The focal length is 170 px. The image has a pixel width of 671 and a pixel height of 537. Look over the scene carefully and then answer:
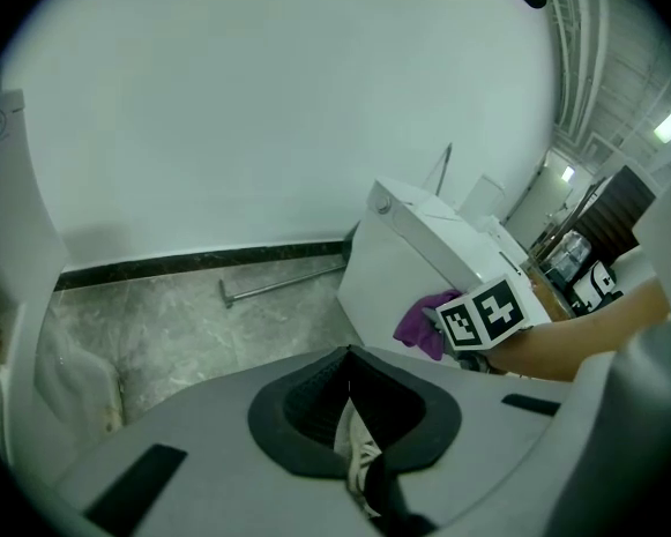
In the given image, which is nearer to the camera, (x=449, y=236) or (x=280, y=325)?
(x=449, y=236)

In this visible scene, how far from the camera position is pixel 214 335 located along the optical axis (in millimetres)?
497

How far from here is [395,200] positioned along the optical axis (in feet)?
1.32

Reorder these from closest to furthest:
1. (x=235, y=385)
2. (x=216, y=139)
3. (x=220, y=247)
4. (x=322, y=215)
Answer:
(x=235, y=385) < (x=216, y=139) < (x=220, y=247) < (x=322, y=215)

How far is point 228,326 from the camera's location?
536 mm

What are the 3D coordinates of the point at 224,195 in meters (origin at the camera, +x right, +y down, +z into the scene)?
(-0.366, -0.236, 0.493)

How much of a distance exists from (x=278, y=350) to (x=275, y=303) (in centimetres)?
18.8

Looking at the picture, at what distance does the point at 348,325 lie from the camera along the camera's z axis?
70.1 cm

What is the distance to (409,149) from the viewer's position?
26.50 inches

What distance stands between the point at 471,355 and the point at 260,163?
27.52 inches

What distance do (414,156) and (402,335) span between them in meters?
0.81

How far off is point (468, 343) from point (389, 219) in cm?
33.4

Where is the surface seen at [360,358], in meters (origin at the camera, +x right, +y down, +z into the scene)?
(0.014, 0.050, 0.090)

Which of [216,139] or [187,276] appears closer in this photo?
[216,139]

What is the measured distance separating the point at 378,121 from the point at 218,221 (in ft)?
2.28

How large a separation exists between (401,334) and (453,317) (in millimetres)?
239

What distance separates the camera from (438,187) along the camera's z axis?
0.90 metres

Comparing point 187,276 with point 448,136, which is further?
point 448,136

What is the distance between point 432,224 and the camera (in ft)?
1.20

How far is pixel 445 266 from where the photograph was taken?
328 millimetres

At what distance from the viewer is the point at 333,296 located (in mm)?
781

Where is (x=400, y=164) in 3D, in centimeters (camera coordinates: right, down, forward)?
(30.7, -49.6, 72.0)

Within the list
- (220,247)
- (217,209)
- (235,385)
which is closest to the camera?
(235,385)
